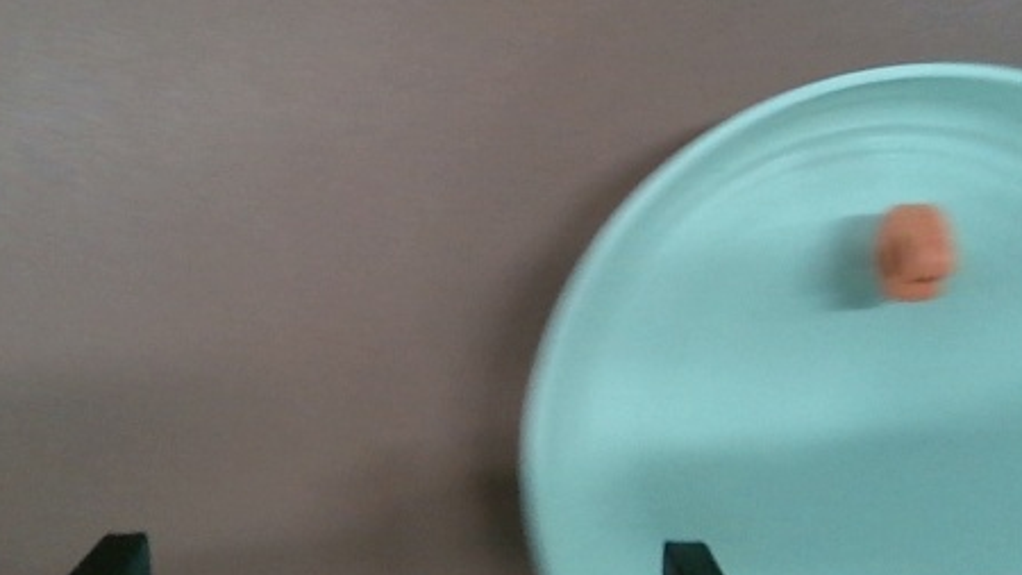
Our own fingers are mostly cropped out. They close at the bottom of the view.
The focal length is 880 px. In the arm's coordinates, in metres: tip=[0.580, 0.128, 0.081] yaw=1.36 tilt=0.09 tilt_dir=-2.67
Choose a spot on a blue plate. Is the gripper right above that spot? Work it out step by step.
Blue plate: at (936, 492)
Spot straight below the gripper: (447, 437)
Gap right in the picture ≈ 0.135 m
Gap up in the picture ≈ -0.016 m
Picture right, in the arm's axes = (cos(yaw), sin(yaw)) = (cos(1.36), sin(1.36)) = (0.209, 0.978)
Picture up, in the arm's axes = (-sin(yaw), cos(yaw)) = (-0.978, 0.209)
Move = gap right * picture right + gap up * picture up = 0.135 * (0.209, 0.978) + (-0.016) * (-0.978, 0.209) = (0.044, 0.129) m
Target = tip + move = (0.580, 0.128) + (0.044, 0.129) = (0.624, 0.257) m
Length of the move = sqrt(0.044^2 + 0.129^2) = 0.136 m
Lined up (within 0.02 m)? 0.136 >= 0.02, so no
